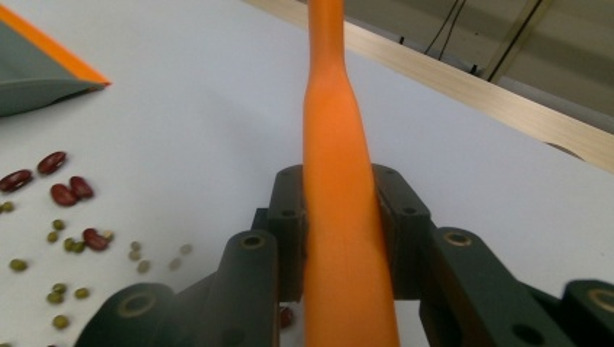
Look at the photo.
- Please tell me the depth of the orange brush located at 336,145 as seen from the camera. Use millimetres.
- 91 millimetres
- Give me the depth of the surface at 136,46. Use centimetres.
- 26.0 centimetres
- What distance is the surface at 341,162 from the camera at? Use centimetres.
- 8.9 centimetres
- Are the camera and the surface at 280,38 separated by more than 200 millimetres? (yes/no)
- yes
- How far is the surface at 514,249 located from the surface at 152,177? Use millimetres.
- 203 millimetres
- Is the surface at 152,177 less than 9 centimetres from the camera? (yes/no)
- no
